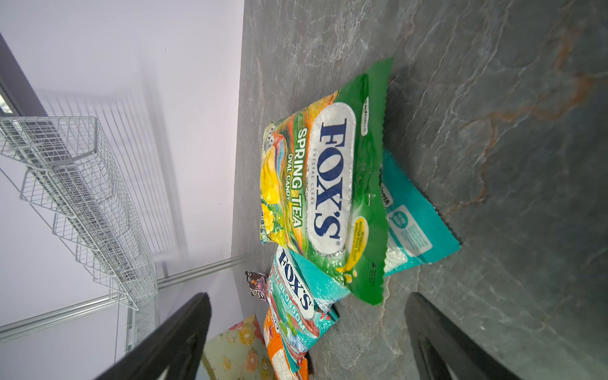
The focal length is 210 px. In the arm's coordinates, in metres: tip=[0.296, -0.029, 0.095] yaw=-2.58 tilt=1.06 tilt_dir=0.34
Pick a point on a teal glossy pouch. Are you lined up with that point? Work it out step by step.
Teal glossy pouch: at (414, 230)
Going straight down, the gripper lands at: (378, 273)
Offset right in the picture ≈ -0.005 m (measured in the arm's xy plane; from this camera angle, the point appears right of the landing spot)
Offset up in the picture ≈ 0.013 m
Picture right, in the arm's axes = (cos(yaw), sin(yaw)) = (cos(-2.58), sin(-2.58)) = (-0.846, -0.533)
Picture up, in the arm's axes = (-sin(yaw), cos(yaw)) = (0.533, -0.846)
Move = offset right × picture right + offset up × picture up = -0.005 × (-0.846, -0.533) + 0.013 × (0.533, -0.846) = (0.011, -0.008) m
Target = tip + move = (0.296, -0.029) + (0.011, -0.008) = (0.307, -0.037) m
Distance to move = √(0.011² + (-0.008)²) = 0.014 m
Lined up (within 0.02 m)? 0.014 < 0.02, so yes
